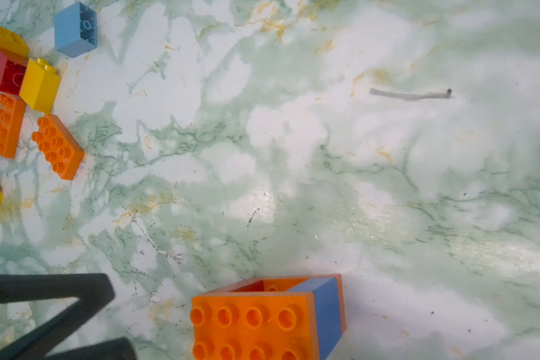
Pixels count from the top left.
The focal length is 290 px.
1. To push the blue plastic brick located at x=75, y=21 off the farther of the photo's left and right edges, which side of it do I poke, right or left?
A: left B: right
A
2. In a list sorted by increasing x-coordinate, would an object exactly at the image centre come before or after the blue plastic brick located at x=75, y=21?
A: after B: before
A
